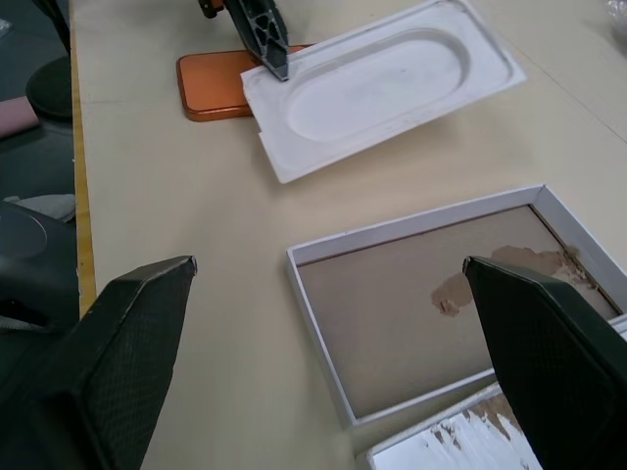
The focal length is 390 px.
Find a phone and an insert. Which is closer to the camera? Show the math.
Phone: pixel (211, 83), depth ≈ 29.9 cm
Insert: pixel (382, 83), depth ≈ 26.5 cm
Comparison: 26.5 < 29.9
Answer: insert
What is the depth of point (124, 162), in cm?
26.5
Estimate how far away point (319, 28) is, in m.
0.365
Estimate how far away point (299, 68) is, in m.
0.277
